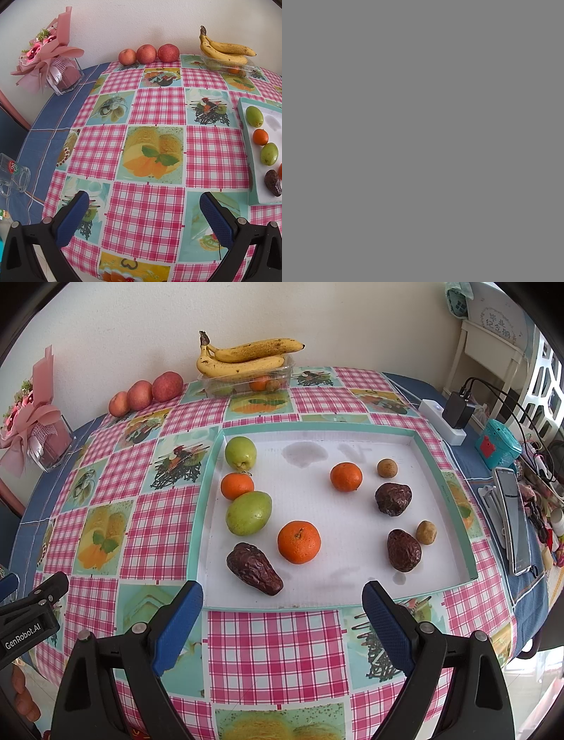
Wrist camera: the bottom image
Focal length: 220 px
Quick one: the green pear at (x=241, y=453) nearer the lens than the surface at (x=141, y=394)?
Yes
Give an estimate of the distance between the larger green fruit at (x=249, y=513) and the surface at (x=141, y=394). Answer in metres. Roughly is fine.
~0.45 m
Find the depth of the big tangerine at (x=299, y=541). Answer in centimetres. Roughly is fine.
~18 cm
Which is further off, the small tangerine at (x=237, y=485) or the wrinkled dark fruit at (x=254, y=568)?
The small tangerine
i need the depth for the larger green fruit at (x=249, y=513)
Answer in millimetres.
~196 mm
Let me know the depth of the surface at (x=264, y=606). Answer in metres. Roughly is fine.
~0.18 m
